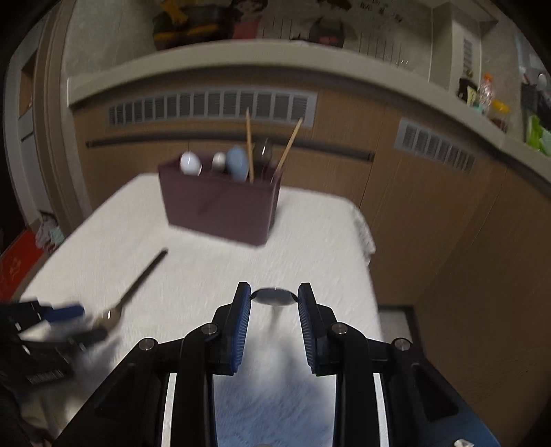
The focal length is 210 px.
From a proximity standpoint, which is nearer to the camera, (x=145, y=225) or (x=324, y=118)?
(x=145, y=225)

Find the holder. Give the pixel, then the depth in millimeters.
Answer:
(220, 209), 290 millimeters

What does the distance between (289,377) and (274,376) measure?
0.58 inches

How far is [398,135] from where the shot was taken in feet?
1.256

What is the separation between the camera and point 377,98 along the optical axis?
0.345 meters

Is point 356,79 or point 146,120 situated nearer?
point 356,79

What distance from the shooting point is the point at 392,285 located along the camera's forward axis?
66.1 centimetres

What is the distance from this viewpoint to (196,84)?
1.210ft

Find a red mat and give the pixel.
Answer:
(17, 271)

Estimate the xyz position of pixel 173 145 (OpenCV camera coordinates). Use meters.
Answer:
(-0.256, -0.224, 0.465)

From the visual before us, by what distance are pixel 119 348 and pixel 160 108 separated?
513 millimetres

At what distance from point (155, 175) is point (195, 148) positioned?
14.3cm

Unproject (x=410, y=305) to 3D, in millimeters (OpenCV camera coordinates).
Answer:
(585, 310, 735)

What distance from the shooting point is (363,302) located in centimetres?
24.9

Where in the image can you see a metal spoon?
[273, 296]

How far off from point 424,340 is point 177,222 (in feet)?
2.977

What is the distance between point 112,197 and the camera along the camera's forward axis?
0.393m

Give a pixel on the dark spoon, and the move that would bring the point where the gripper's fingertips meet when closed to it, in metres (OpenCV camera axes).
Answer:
[137,285], offset (-0.180, 0.032, 0.101)

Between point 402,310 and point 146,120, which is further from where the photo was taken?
point 402,310

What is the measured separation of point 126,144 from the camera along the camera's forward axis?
46.6cm

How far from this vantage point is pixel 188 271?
0.265 m
